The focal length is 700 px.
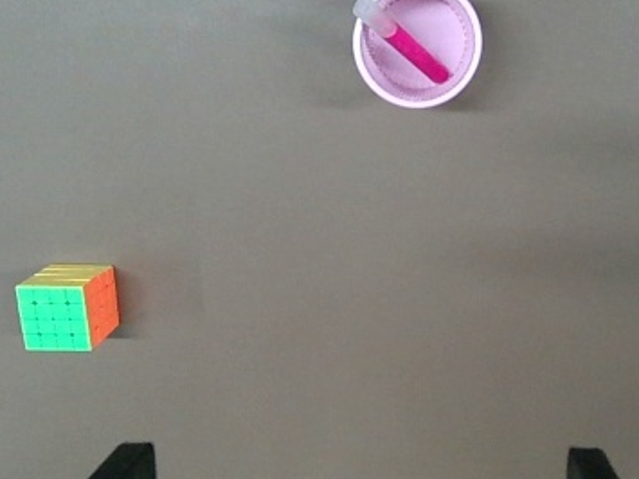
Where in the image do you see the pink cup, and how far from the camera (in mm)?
(468, 56), 507 mm

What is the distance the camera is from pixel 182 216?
642 mm

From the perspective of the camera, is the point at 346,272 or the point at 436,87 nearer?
the point at 436,87

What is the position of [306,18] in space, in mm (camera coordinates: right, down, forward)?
(-10, -182, 578)

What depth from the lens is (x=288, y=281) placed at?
2.116 ft

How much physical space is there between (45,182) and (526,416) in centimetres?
49.0

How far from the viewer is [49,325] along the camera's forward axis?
0.624m

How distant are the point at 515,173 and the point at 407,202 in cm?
9.7

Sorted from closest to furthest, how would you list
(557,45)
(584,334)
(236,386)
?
(557,45)
(584,334)
(236,386)

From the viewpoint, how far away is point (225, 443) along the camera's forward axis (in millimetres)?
703

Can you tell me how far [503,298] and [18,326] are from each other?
0.456 meters

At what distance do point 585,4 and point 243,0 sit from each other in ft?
0.918

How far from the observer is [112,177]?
25.25 inches

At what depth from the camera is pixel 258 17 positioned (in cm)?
58.3

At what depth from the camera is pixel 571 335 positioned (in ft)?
2.031

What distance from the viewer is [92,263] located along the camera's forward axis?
2.193ft

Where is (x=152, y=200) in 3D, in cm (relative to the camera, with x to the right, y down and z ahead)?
(-14.7, -3.5, 64.3)
